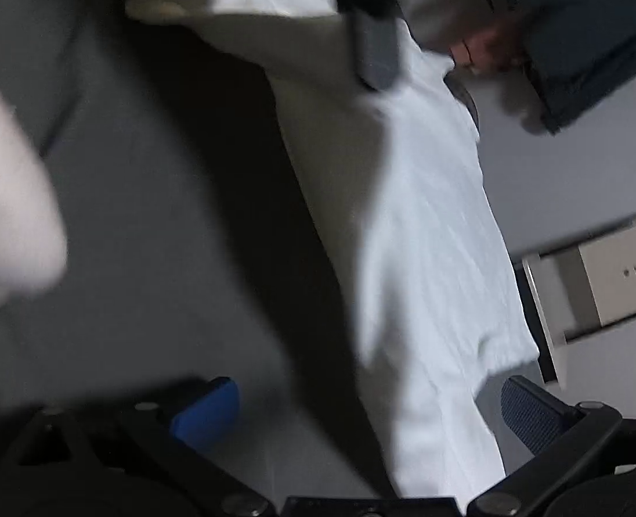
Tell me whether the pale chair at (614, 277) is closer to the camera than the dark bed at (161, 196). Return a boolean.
false
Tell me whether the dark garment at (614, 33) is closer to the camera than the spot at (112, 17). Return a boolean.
false
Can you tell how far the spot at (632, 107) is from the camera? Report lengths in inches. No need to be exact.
51in
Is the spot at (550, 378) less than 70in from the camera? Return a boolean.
true
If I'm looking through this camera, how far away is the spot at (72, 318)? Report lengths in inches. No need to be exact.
4in
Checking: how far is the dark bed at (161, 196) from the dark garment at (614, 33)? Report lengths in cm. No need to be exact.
155cm
